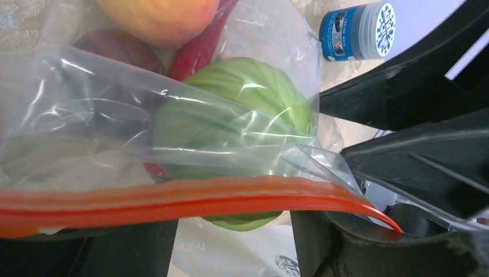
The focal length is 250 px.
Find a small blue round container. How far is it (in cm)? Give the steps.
Pixel: (357, 30)
Edges: (320, 34), (394, 29)
Size in pixels = √((394 - 320)² + (34 - 29)²) = 74 px
Real size ≈ 8.8 cm
Depth = focal length × real size / size in pixels = 250 × 8.8 / 74 = 29.7 cm
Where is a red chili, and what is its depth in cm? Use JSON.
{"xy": [206, 44], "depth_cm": 18.6}
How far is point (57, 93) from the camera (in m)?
0.144
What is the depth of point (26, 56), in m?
0.136
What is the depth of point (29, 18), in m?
0.135
